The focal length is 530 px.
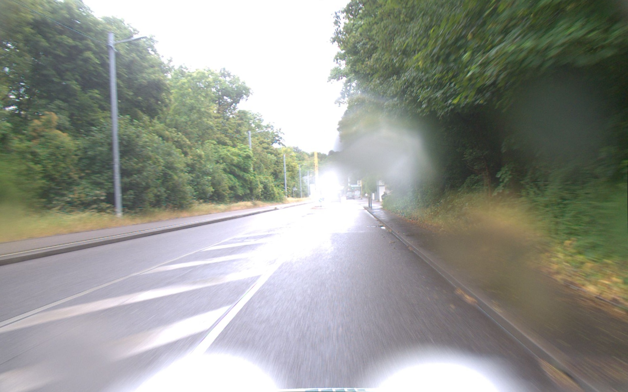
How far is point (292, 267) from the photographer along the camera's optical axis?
11.1 m

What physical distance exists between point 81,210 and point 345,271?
18622 mm

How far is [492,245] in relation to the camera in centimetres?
1233

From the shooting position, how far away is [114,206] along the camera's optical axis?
26830mm

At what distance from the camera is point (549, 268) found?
8884 millimetres

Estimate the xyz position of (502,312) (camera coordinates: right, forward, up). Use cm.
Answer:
(224, 645, -140)

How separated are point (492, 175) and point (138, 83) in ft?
71.4

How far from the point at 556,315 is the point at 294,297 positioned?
3608 millimetres

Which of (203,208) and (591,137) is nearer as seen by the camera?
(591,137)

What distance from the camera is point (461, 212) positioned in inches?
754

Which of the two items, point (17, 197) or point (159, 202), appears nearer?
point (17, 197)

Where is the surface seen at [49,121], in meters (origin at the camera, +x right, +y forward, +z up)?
(-12.18, 23.88, 3.09)

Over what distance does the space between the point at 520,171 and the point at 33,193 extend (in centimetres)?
1905

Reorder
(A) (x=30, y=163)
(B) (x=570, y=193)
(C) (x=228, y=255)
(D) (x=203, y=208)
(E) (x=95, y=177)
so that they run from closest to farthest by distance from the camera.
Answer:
(B) (x=570, y=193)
(C) (x=228, y=255)
(A) (x=30, y=163)
(E) (x=95, y=177)
(D) (x=203, y=208)

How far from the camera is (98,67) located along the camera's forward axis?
2859 centimetres

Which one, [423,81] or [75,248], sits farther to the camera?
[423,81]

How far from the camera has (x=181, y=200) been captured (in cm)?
3500

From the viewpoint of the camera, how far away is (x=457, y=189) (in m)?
24.7

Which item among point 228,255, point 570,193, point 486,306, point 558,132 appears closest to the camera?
point 486,306

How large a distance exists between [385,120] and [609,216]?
419 inches

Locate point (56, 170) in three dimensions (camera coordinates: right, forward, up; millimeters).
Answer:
(-11747, 23653, 960)

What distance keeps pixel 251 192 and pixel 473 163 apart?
43.2m

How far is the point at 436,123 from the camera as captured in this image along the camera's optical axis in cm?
1977
